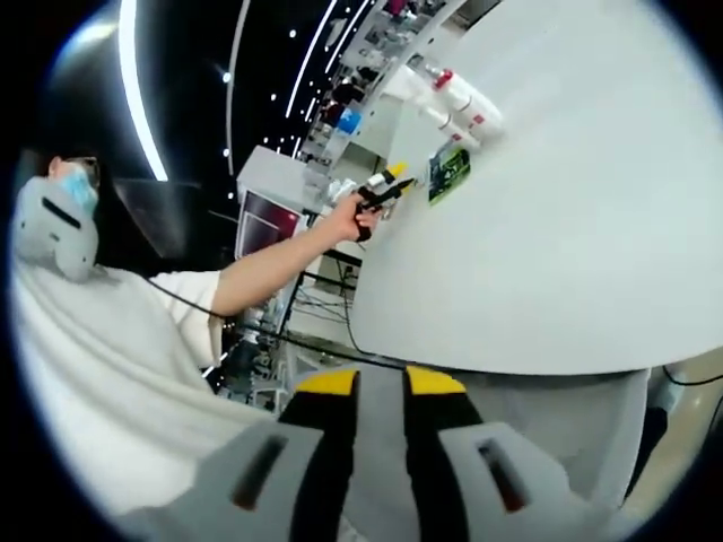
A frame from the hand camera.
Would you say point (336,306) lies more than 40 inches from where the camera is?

Yes.

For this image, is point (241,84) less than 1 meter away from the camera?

No.

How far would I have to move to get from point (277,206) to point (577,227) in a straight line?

About 763 millimeters, straight-line.

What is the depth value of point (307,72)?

About 4049 millimeters from the camera.

